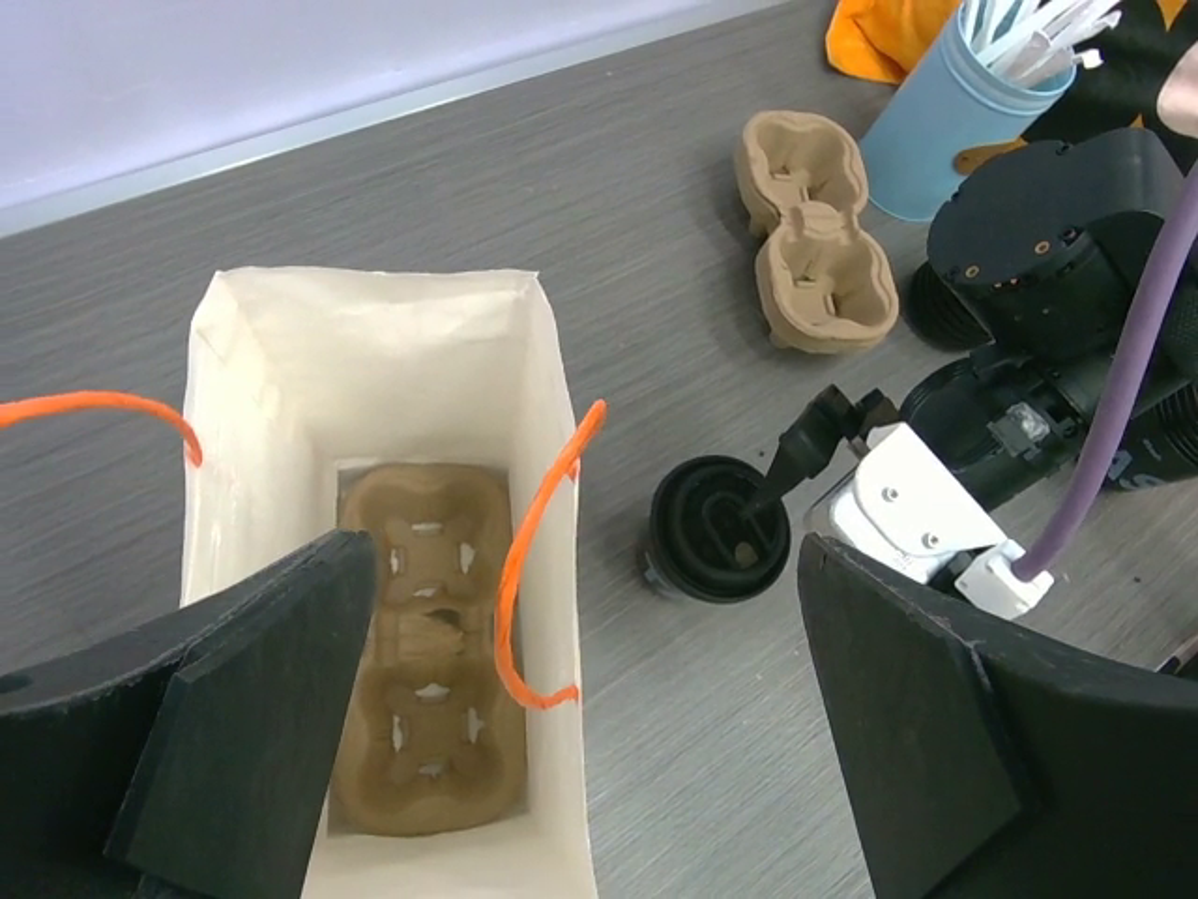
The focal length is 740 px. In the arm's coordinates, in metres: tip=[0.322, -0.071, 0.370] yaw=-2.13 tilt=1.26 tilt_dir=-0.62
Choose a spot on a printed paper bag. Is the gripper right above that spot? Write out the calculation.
Printed paper bag: pixel (356, 397)
Spot straight below the gripper: (490, 681)
Offset right in the image ≈ -0.078 m
Offset up in the image ≈ 0.117 m
Image right, in the arm's axes = (cos(yaw), sin(yaw)) = (cos(-2.13), sin(-2.13)) = (-0.531, -0.848)
Image up, in the arm's axes = (-sin(yaw), cos(yaw)) = (0.848, -0.531)
Move = offset right × image right + offset up × image up = -0.078 × (-0.531, -0.848) + 0.117 × (0.848, -0.531) = (0.141, 0.004) m
Goal = tip + move = (0.322, -0.071) + (0.141, 0.004) = (0.463, -0.067) m
Distance to move = √(0.141² + 0.004²) = 0.141 m
Lined up (within 0.02 m)? 0.141 ≥ 0.02, so no
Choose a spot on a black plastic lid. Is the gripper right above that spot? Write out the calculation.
Black plastic lid: pixel (717, 553)
Spot straight below the gripper: (490, 681)
Offset right in the image ≈ 0.122 m
Offset up in the image ≈ 0.066 m
Image right, in the arm's axes = (cos(yaw), sin(yaw)) = (cos(-2.13), sin(-2.13)) = (-0.531, -0.848)
Image up, in the arm's axes = (-sin(yaw), cos(yaw)) = (0.848, -0.531)
Move = offset right × image right + offset up × image up = 0.122 × (-0.531, -0.848) + 0.066 × (0.848, -0.531) = (-0.009, -0.139) m
Goal = tip + move = (0.322, -0.071) + (-0.009, -0.139) = (0.313, -0.210) m
Distance to move = √((-0.009)² + (-0.139)²) = 0.139 m
Lined up (within 0.02 m)? 0.139 ≥ 0.02, so no
